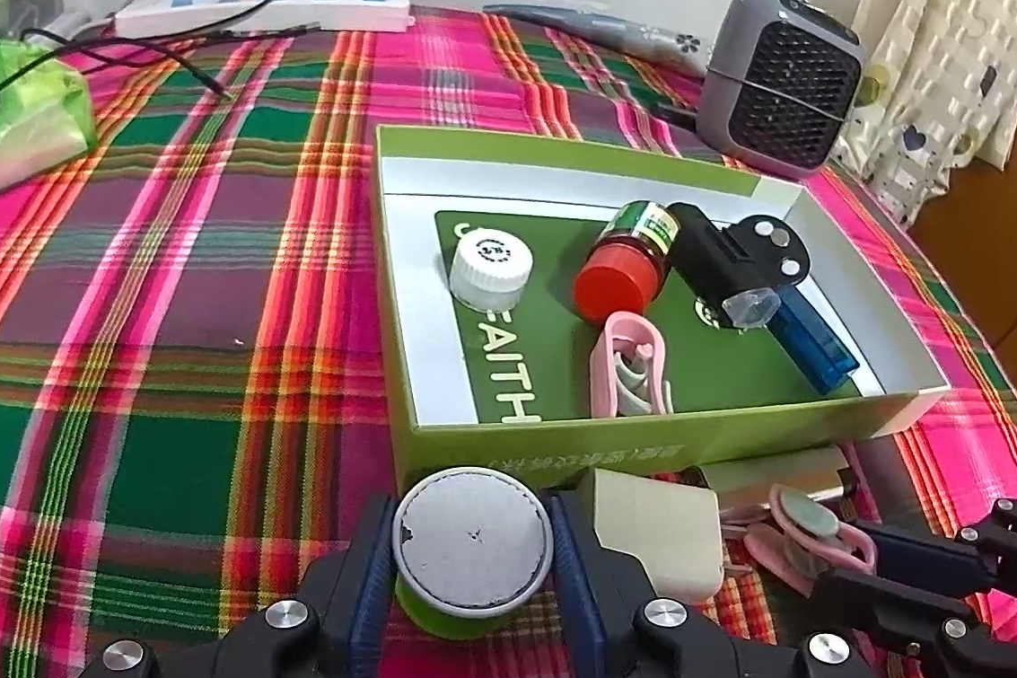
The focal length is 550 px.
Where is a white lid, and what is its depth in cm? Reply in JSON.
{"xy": [493, 263], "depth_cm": 18.7}
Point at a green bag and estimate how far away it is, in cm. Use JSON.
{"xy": [39, 121], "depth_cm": 19.0}
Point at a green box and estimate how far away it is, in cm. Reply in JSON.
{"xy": [427, 170], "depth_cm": 22.7}
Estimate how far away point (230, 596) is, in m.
0.12
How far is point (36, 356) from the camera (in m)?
0.15
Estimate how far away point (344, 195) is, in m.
0.23
